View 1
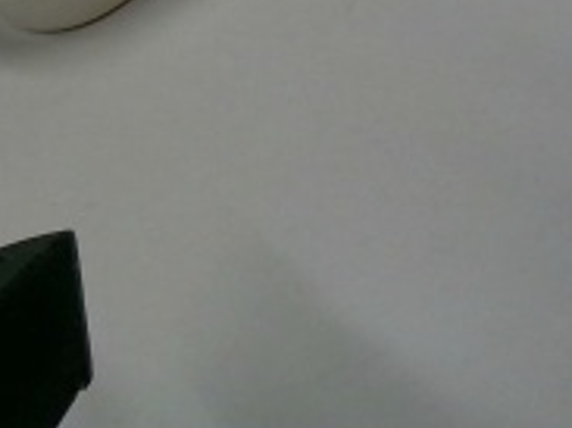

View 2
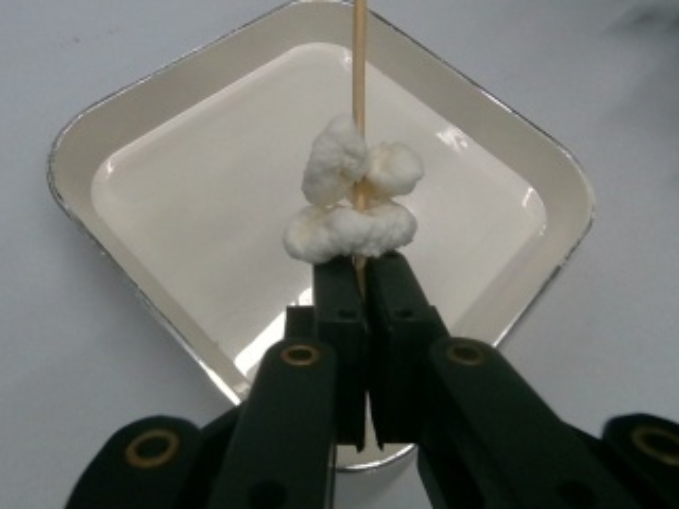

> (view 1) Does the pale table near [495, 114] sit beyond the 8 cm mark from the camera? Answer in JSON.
{"result": true}
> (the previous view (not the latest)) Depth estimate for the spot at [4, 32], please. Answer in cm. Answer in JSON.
{"result_cm": 19.3}
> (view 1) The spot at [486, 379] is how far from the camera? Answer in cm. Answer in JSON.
{"result_cm": 10.7}
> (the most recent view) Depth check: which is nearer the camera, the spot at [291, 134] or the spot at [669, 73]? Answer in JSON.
{"result": "spot at [291, 134]"}
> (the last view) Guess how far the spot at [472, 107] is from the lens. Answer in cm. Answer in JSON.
{"result_cm": 19.3}
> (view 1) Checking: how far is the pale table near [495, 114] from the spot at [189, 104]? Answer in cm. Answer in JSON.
{"result_cm": 7.0}
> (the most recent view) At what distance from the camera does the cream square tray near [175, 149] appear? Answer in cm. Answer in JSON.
{"result_cm": 17.1}
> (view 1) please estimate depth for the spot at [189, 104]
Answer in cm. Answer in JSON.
{"result_cm": 16.0}
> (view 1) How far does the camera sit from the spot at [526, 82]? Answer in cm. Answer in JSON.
{"result_cm": 14.0}
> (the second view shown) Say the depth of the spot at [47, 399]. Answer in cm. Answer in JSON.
{"result_cm": 12.6}
